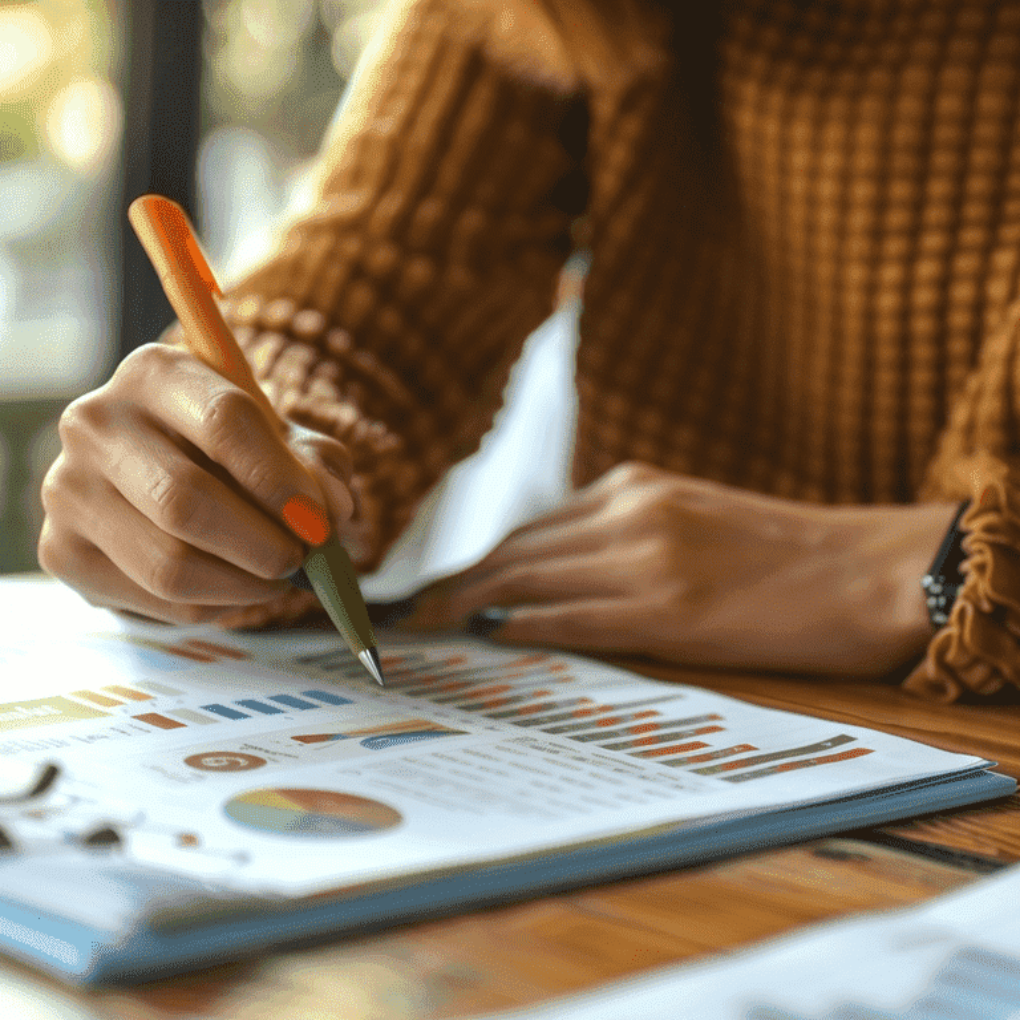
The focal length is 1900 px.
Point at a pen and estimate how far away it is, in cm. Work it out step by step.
Position in the image: (231, 363)
Edges: (144, 195), (379, 681)
Apparent size = √((379 - 144)² + (681 - 195)²) = 540 px
Real size ≈ 14.9 cm
Distance = focal length × real size / apparent size = 1900 × 14.9 / 540 = 52.4 cm
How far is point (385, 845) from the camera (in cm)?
38.4
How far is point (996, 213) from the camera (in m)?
0.715
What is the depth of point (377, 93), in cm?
77.2
